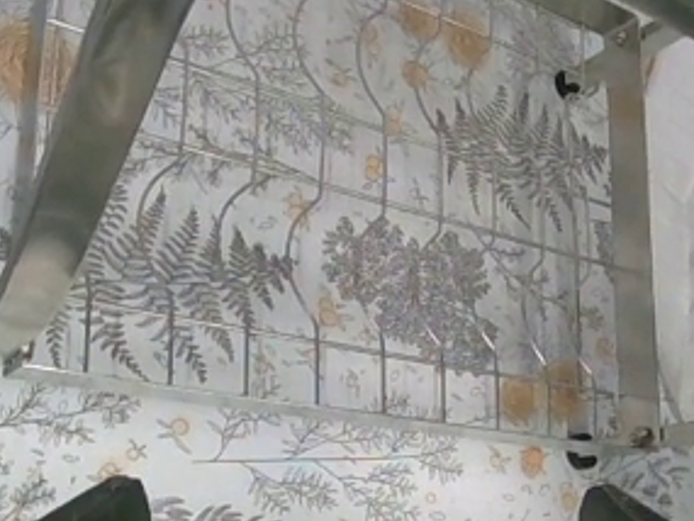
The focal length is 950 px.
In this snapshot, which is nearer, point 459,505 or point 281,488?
point 281,488

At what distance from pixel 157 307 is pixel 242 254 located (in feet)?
0.19

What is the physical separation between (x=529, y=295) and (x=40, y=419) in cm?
32.3

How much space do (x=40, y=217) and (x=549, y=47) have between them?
492 millimetres

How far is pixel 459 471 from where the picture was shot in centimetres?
54.6

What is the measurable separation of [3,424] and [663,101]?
1.781 ft

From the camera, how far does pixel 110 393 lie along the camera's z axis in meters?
0.45

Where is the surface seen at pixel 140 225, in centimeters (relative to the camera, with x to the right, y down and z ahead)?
(-10.3, -1.6, 48.1)

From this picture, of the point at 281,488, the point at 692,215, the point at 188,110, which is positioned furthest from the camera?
the point at 692,215

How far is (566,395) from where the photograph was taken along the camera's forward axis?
61.0cm

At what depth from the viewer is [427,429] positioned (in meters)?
0.54

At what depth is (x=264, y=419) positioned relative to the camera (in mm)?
488

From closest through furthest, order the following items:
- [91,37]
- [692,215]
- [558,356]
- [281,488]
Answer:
[91,37]
[281,488]
[558,356]
[692,215]

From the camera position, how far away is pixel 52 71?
1.567 ft

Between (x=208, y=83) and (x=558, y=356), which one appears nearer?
(x=208, y=83)

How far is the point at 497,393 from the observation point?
0.58 meters

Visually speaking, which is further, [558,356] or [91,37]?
[558,356]

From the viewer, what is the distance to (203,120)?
0.52 m

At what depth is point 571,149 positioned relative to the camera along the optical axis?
2.214 feet

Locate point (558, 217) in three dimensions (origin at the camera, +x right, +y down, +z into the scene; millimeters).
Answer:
(145, -28, 651)

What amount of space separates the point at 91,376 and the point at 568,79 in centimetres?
41.1

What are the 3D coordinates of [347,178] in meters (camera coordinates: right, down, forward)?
(0.000, -0.046, 0.559)

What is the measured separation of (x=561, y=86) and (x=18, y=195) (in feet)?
1.30
